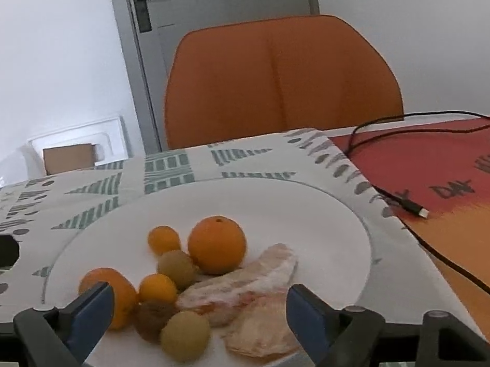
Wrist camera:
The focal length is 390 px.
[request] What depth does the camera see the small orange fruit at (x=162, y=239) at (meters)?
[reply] Close to 0.289 m.
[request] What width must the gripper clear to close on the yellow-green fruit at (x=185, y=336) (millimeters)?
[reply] Approximately 25 mm.
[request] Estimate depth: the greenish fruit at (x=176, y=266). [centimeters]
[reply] That's 24.9 cm.
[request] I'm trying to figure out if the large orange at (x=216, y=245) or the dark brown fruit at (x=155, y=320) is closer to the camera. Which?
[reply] That would be the dark brown fruit.
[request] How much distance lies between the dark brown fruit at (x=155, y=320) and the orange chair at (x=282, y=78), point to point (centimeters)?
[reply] It's about 65.9 cm.
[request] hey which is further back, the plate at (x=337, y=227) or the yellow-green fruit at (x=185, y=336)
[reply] The plate is the more distant one.
